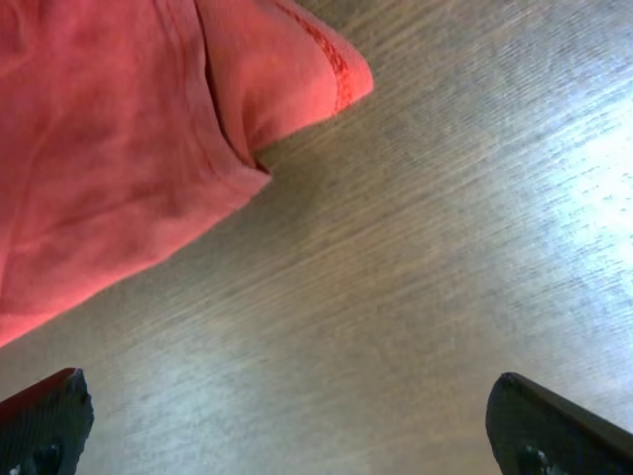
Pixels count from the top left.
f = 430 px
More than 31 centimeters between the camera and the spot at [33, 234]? no
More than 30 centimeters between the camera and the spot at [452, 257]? no
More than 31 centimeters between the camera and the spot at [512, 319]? no
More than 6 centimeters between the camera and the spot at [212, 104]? yes
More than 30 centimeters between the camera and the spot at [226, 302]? no
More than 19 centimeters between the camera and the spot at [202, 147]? no
